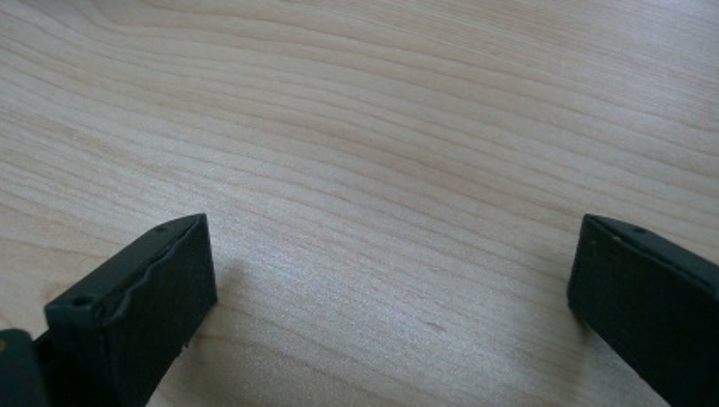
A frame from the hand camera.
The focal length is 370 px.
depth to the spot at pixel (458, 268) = 9.8 centimeters.
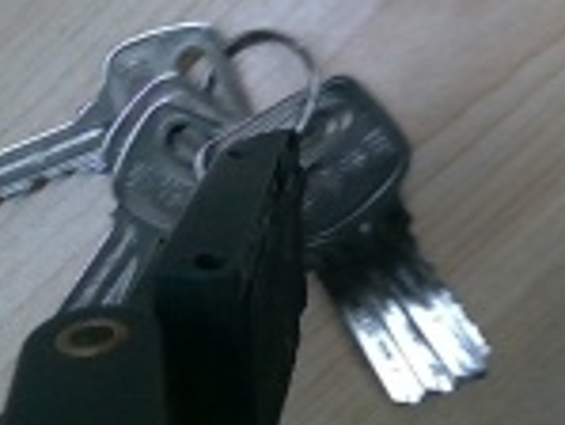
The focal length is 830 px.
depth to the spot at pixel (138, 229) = 13.5 centimeters.
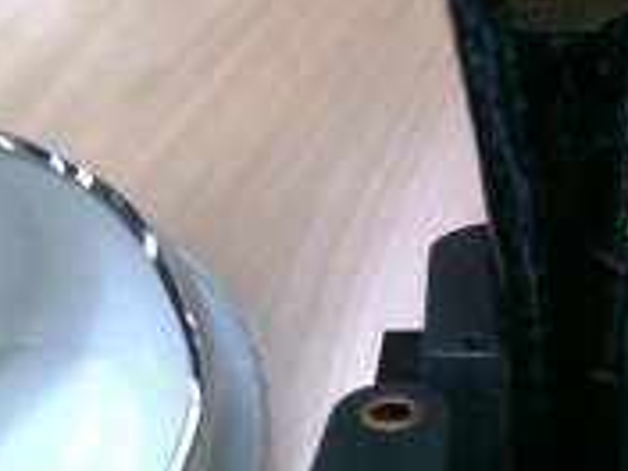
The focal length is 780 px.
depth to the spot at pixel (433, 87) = 32.6 centimeters.
